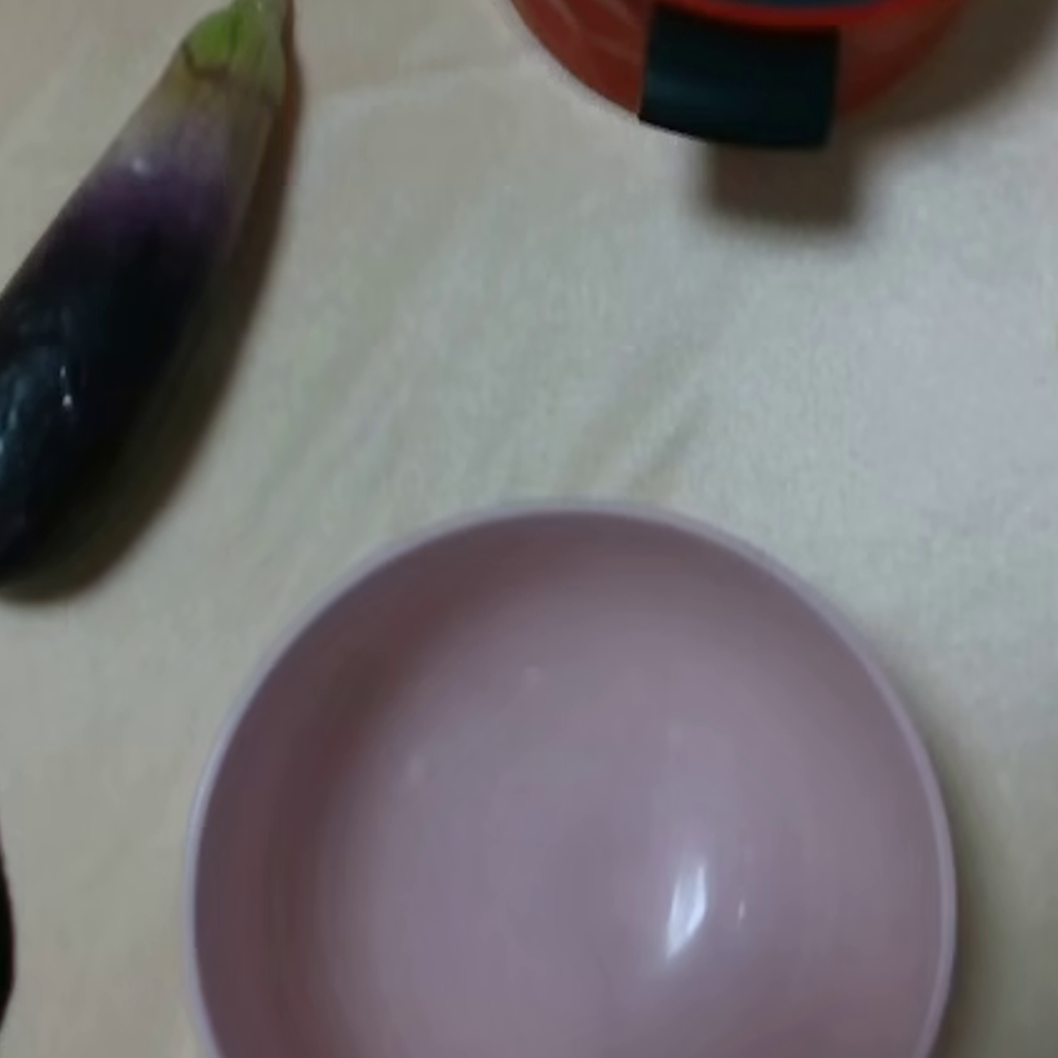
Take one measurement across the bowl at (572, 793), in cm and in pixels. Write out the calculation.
Real span ≈ 14.3 cm
Edge pixels: (201, 787), (936, 787)
Apparent span = 936 - 201 = 735 px
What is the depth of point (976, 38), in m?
0.429
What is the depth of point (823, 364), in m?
0.403
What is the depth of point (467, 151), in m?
0.410
